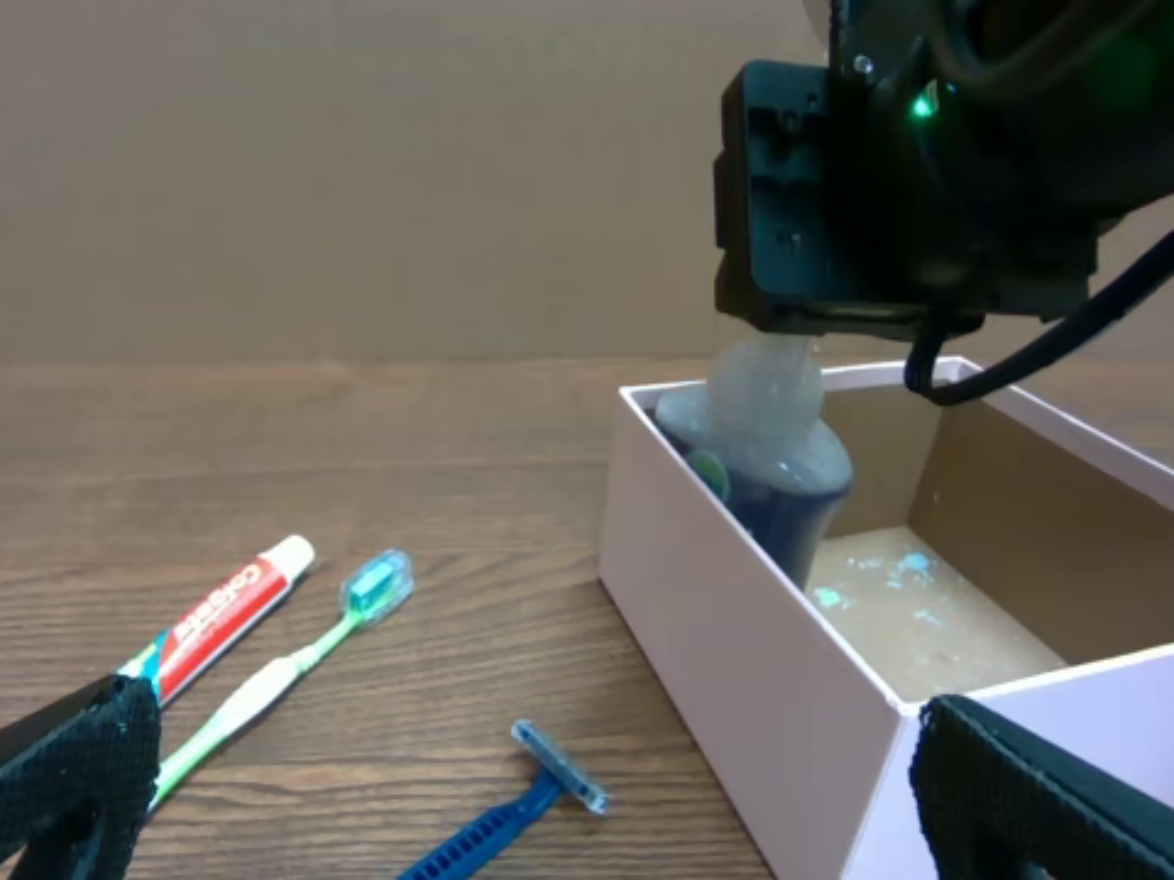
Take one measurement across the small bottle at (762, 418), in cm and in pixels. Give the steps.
Real size ≈ 7.0 cm
Opposite edges: (714, 359), (837, 509)
Size in the image = √((837 − 714)² + (509 − 359)²) = 194 px
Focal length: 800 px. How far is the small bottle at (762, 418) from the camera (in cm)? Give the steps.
Depth = focal length × real size ÷ size in the image = 800 × 7.0 ÷ 194 = 28.9 cm
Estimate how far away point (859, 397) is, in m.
0.377
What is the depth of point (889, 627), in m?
0.367
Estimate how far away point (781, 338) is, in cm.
27.4
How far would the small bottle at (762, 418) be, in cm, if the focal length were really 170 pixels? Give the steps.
Depth = focal length × real size ÷ size in the image = 170 × 7.0 ÷ 194 = 6.1 cm
